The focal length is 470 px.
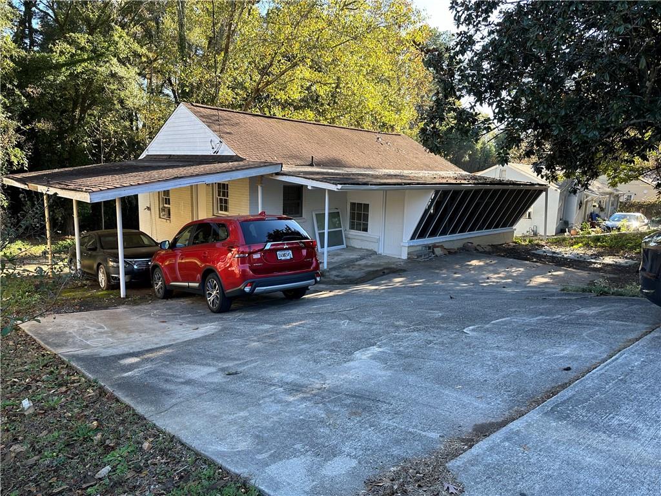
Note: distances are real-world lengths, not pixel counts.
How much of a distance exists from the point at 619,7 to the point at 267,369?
7.99 metres

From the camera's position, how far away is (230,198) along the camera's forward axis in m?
15.3

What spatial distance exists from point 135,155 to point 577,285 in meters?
23.5

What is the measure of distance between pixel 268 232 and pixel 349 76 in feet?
59.9

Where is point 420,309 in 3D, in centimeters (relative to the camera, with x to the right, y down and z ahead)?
(163, 112, 855)

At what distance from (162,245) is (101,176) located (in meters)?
3.25

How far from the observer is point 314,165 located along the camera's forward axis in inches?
631

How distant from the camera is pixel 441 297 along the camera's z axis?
9930 millimetres

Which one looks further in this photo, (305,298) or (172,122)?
(172,122)

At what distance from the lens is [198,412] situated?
4.51 m

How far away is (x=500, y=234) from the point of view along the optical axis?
1966 cm

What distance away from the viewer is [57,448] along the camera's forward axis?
4.04 m

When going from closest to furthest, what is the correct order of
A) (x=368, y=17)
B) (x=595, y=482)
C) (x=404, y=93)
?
(x=595, y=482) < (x=368, y=17) < (x=404, y=93)

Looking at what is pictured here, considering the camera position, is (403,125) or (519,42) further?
(403,125)

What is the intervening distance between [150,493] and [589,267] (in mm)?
14681

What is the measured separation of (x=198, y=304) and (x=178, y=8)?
65.8 feet

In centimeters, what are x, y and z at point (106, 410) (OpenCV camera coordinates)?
(-223, 161, 469)

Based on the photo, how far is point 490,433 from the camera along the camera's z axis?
384 cm

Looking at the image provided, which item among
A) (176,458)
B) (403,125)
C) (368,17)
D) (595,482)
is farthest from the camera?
(403,125)

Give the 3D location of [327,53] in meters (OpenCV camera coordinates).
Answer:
(-0.14, -9.71, 23.53)

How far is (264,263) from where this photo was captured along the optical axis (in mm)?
8805

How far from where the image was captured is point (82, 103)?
75.2 feet

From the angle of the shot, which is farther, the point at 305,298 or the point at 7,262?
the point at 305,298
